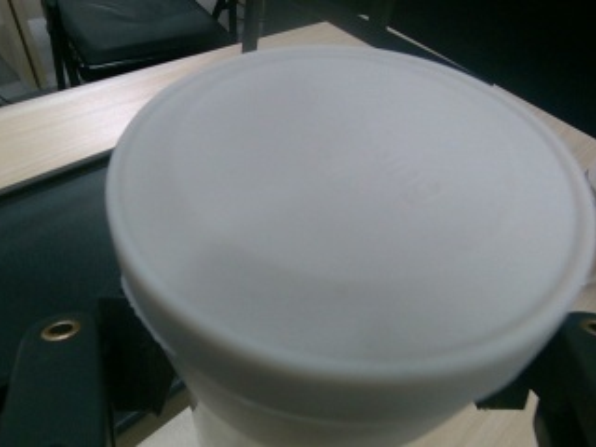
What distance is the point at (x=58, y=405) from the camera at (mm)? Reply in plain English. Seen from the camera, the point at (x=58, y=405) lies at a depth of 60 millimeters.
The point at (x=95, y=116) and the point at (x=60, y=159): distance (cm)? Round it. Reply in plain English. The point at (x=95, y=116) and the point at (x=60, y=159) sit about 6 centimeters from each other.
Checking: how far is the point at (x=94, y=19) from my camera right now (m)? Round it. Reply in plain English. Looking through the camera, the point at (x=94, y=19) is about 0.87 meters away.
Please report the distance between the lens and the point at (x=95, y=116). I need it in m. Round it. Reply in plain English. The point at (x=95, y=116) lies at roughly 0.37 meters from the camera.
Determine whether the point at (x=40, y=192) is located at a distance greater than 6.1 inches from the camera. Yes
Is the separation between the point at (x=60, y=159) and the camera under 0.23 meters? No
